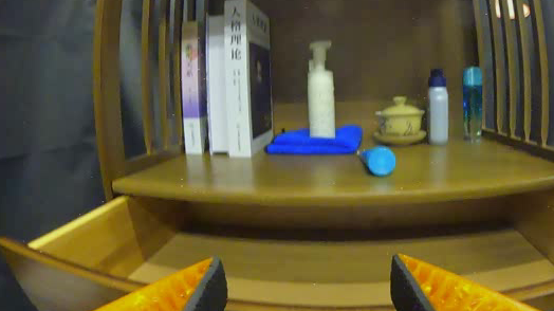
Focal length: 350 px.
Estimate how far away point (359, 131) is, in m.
0.60
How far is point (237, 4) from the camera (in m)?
0.49
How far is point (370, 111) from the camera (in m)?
0.65
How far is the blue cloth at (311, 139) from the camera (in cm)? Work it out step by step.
Real span ≈ 13.4 cm
Endpoints: (274, 139), (362, 139)
Apparent span = 362 - 274 = 88 px
Distance from the camera = focal length · real span / apparent span = 350 · 13.4 / 88 = 53.3 cm
